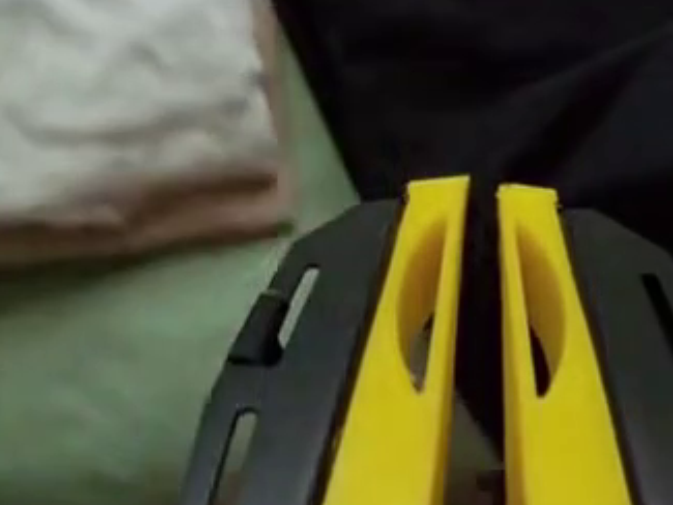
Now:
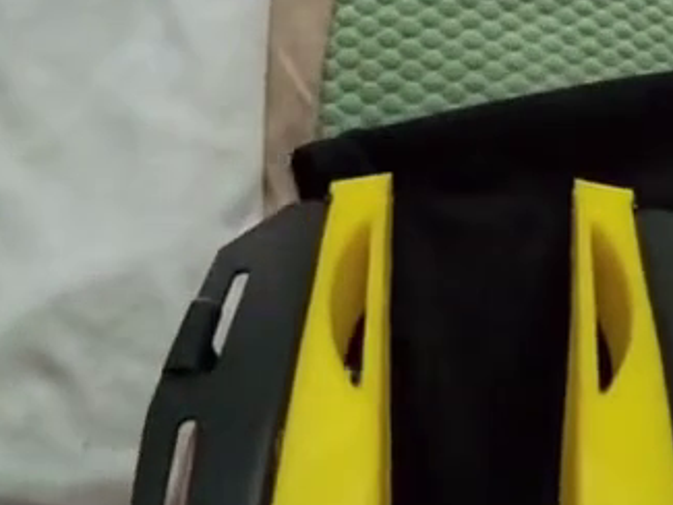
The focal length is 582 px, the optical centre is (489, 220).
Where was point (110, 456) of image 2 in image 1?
[175, 412]
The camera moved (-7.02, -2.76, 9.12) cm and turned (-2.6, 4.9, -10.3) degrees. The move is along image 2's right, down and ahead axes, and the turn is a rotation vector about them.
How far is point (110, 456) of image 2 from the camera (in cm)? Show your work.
Match in image 1: (175, 412)
Lens distortion: too large to triangulate
Depth by eye ≈ 17.3 cm
